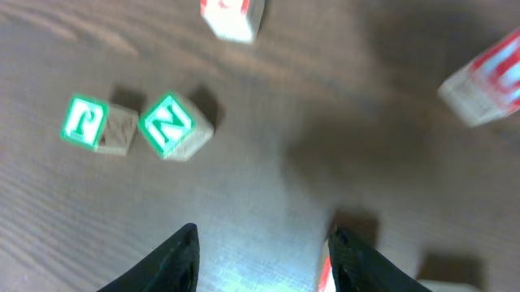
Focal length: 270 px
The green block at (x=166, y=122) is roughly 3.0 cm across.
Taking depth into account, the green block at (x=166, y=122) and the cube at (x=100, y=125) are 4.6 cm apart.
